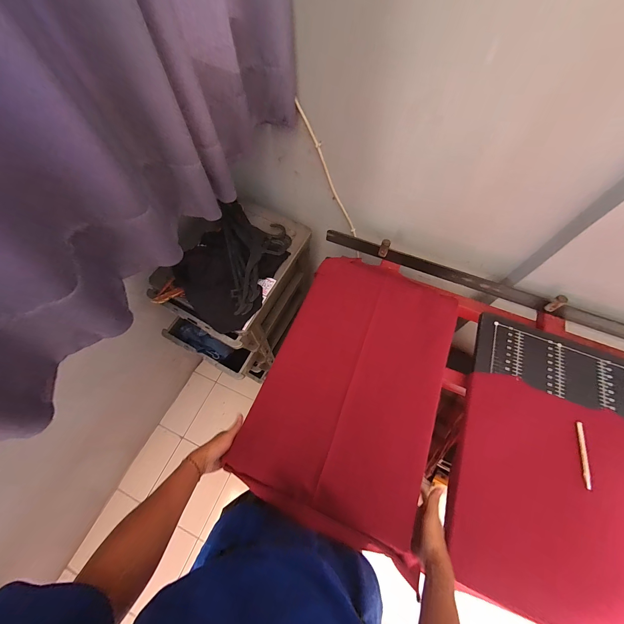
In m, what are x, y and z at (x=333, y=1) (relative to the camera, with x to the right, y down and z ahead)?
(0.043, -0.639, 0.547)

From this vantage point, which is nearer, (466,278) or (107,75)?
(107,75)

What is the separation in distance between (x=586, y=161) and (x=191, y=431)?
1.849 meters

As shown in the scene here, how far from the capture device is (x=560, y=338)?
28.84 inches

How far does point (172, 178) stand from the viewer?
0.478 meters

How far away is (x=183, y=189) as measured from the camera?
19.46 inches

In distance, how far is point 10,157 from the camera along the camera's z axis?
1.022ft

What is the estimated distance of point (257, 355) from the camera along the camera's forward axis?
46.90 inches

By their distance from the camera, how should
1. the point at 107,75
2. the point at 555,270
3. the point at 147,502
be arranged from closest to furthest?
1. the point at 107,75
2. the point at 147,502
3. the point at 555,270

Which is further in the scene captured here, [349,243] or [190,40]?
[349,243]

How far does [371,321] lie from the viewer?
2.377ft

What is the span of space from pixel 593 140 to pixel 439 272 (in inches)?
16.22

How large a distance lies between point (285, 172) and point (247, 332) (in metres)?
0.551

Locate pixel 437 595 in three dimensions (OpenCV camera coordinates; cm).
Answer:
(20.8, 47.2, 44.3)

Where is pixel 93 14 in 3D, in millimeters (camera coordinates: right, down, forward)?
(-253, -344, 308)

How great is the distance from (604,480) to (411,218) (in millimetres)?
777

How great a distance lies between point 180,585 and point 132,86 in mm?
633

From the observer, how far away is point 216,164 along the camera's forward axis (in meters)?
0.505

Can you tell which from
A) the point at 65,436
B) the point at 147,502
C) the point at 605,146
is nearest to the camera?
the point at 147,502

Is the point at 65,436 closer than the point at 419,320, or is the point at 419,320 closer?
the point at 419,320

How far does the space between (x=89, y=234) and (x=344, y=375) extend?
562 mm

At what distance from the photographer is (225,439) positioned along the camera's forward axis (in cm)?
59.6

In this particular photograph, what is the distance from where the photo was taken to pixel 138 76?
36.1 cm
